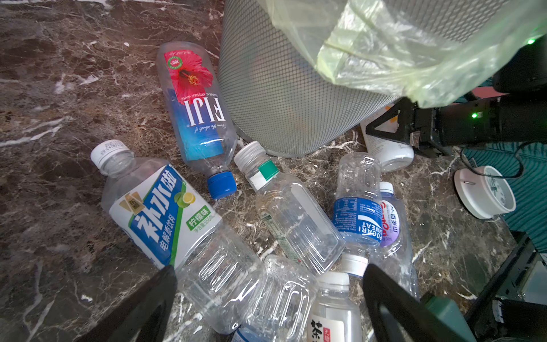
<question>If someone slid the blue-labelled bottle at pixel (357,204) farther out on the gripper's same side, would it move right or left as seen by the camera?</question>
<answer>Right</answer>
<question>If the camera may only move in a straight line, which of the white-blue-green labelled bottle at pixel (171,223) or the blue-labelled bottle at pixel (357,204) is the shorter trip to bump?</question>
<answer>The white-blue-green labelled bottle</answer>
<question>If a portrait-mode effect kept the foreground crisp and blurred the background, which of the blue-labelled bottle at pixel (357,204) or the white-blue-green labelled bottle at pixel (171,223) would end up blurrier?</question>
<answer>The blue-labelled bottle</answer>
<question>Someone behind the camera is looking at the blue-labelled bottle at pixel (357,204). Which way should they turn their head to see the white-blue-green labelled bottle at pixel (171,223), left or right?</question>
<answer>Left</answer>
